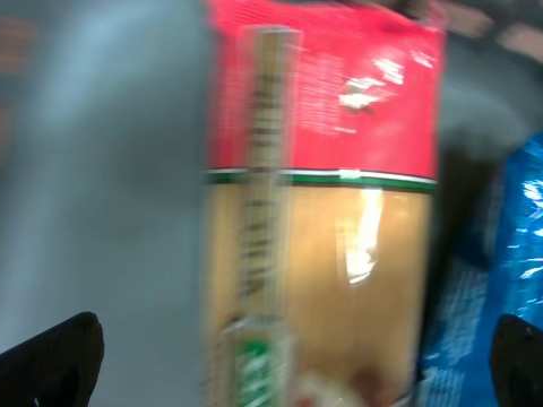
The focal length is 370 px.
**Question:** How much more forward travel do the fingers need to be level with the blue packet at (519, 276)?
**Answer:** 0.024 m

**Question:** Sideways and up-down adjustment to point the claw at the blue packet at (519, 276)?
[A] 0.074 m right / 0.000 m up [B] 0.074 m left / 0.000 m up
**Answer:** [A]

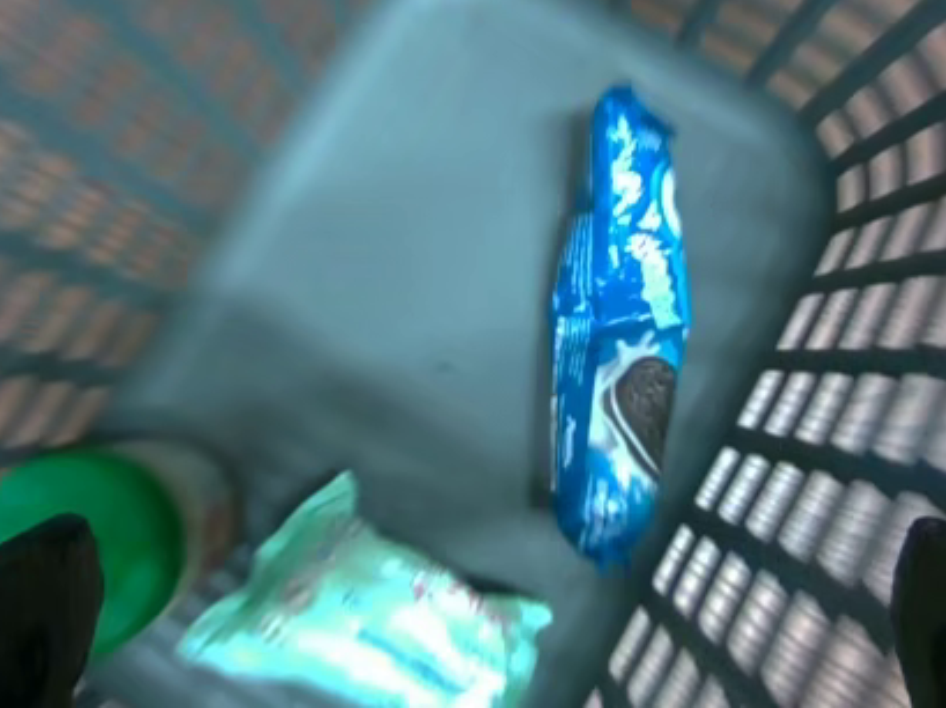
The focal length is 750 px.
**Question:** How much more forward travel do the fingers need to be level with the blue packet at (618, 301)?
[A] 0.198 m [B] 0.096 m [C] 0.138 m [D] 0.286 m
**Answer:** [A]

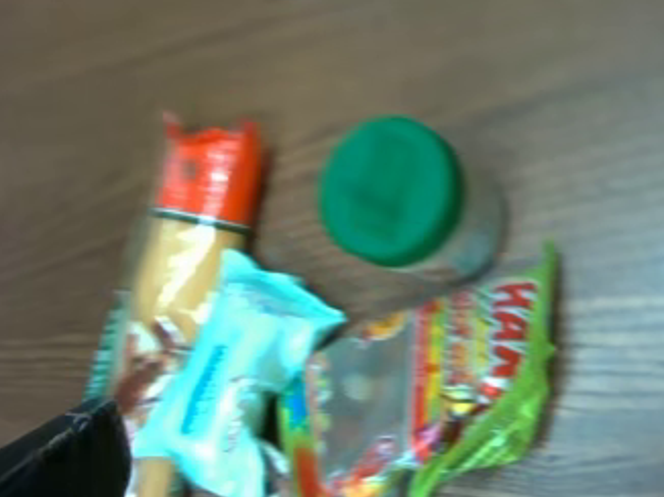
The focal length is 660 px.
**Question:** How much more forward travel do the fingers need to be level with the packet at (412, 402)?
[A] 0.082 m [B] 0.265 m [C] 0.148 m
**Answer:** [C]

